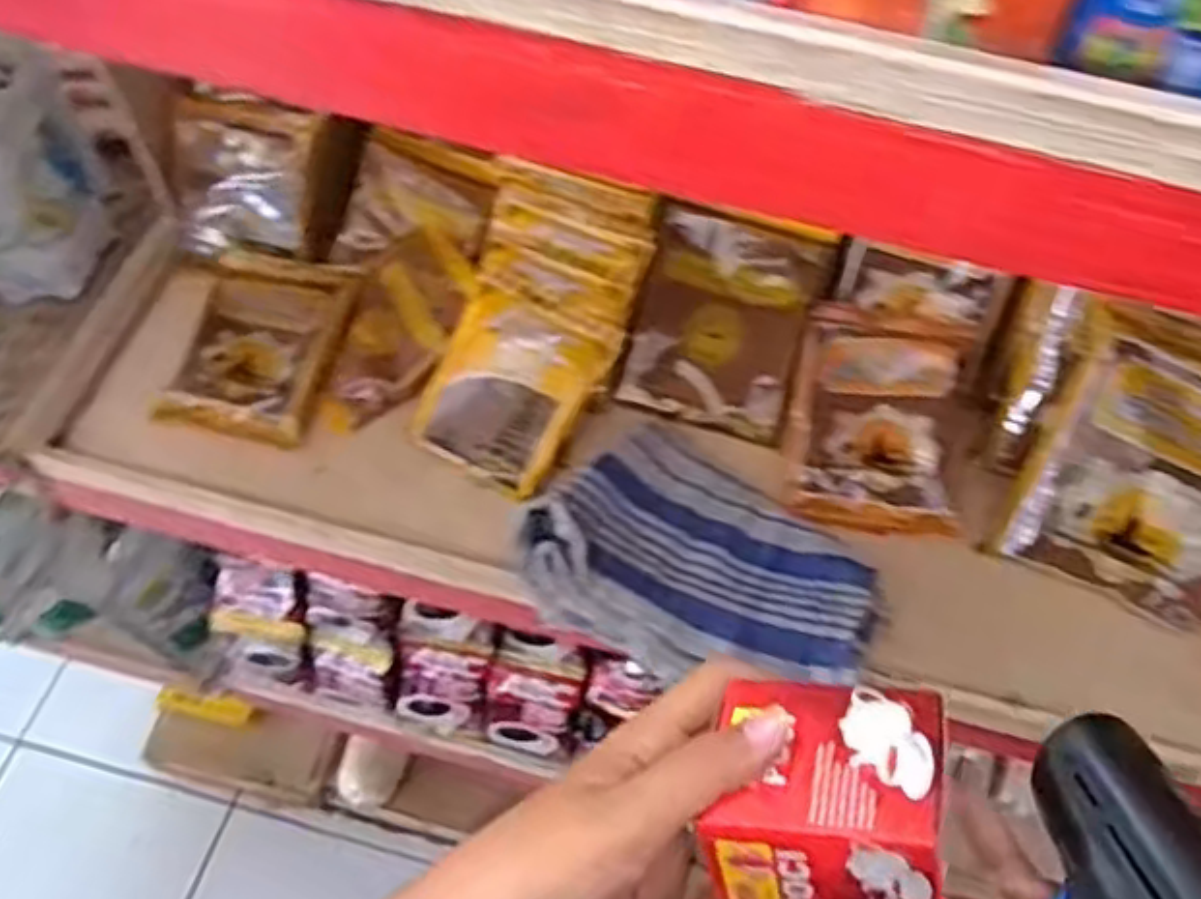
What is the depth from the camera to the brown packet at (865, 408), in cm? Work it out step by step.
Opposite edges: (876, 320), (876, 535)
Actual span across the line of sight ≈ 13.3 cm
Span in the image = 535 − 320 = 215 px
Focal length ≈ 1090 px
Distance from the camera = focal length × actual span / span in the image = 1090 × 13.3 / 215 = 67.4 cm
